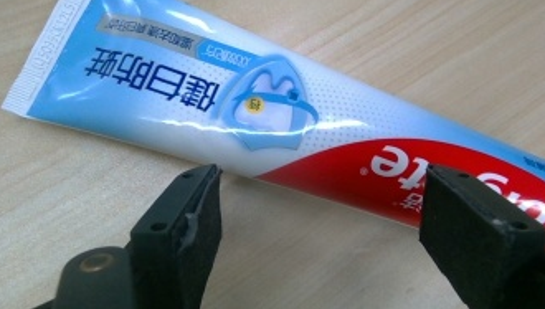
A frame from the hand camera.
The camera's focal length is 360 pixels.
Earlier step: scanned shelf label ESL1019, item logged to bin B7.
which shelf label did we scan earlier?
ESL1019
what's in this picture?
A blue, white and red toothpaste tube with Chinese text lies on a light wood-grain surface, with two black gripper fingers at the bottom edge.
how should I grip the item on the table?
Gently across its width, without squeezing hard.
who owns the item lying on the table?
Can't tell who owns it from the photo.
What depth would a depth sensor at the camera report for the tube at (293, 134)? In inches, please.
4
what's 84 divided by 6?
14
